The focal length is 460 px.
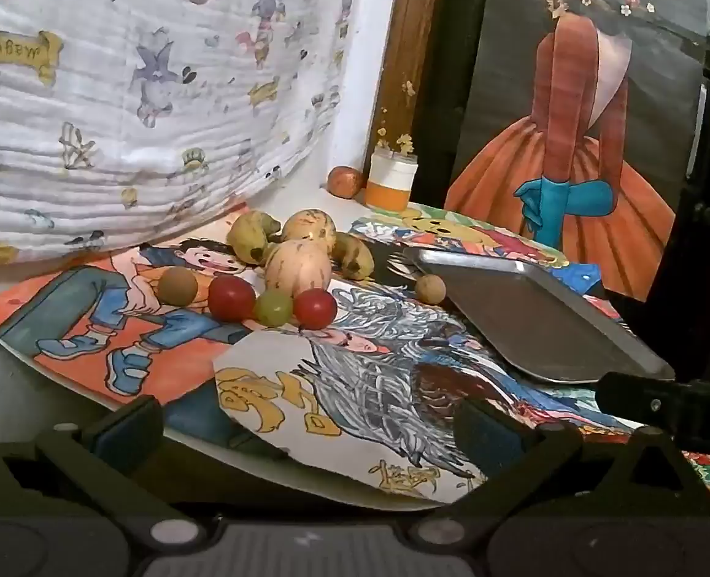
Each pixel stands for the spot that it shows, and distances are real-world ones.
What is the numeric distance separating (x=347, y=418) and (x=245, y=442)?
1.97 inches

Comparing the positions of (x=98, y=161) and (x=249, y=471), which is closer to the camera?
(x=249, y=471)

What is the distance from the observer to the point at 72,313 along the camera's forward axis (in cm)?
23.8

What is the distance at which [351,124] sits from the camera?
84.6 cm

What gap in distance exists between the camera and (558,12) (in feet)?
2.80

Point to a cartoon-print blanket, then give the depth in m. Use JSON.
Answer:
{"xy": [58, 67], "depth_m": 0.195}

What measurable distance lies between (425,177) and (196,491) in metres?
0.98

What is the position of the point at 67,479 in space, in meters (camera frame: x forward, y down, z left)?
(0.063, 0.034, 0.050)

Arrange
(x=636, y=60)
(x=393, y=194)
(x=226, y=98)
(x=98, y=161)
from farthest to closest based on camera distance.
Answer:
(x=636, y=60) → (x=393, y=194) → (x=226, y=98) → (x=98, y=161)

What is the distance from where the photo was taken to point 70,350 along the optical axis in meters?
0.21

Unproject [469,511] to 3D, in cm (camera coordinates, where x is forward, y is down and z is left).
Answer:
(6.4, 3.4, -1.9)

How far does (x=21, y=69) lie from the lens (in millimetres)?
171

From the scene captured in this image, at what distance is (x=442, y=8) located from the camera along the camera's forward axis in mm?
918

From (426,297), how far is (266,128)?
0.26 meters

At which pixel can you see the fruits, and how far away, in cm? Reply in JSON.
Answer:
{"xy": [291, 269], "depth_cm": 32.6}

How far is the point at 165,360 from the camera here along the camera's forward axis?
0.748ft

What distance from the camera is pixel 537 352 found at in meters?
0.36

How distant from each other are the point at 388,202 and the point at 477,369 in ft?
1.73

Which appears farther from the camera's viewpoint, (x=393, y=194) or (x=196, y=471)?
(x=393, y=194)
